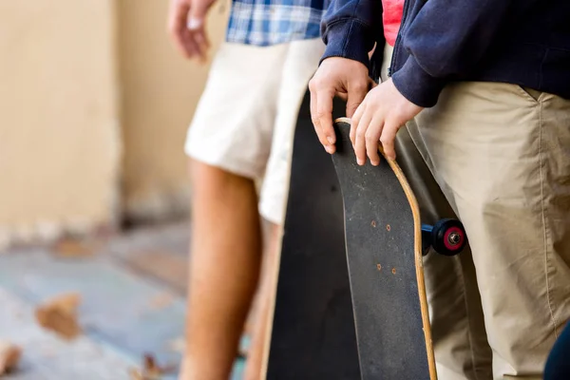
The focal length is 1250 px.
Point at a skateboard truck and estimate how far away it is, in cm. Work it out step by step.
Location: (444, 237)
Endpoints: (422, 238), (466, 237)
Span in the image = √((466 - 422)² + (238 - 237)²) = 44 px
Real span ≈ 9.4 cm
Depth = focal length · real span / span in the image = 1250 · 9.4 / 44 = 267.0 cm
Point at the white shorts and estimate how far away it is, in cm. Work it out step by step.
Location: (255, 115)
Endpoints: (262, 216), (268, 47)
Span in the image = √((268 - 262)² + (216 - 47)²) = 169 px
Real span ≈ 44.0 cm
Depth = focal length · real span / span in the image = 1250 · 44.0 / 169 = 325.4 cm
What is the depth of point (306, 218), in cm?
308.1
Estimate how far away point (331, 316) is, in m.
3.173
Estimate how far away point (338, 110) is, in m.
2.791
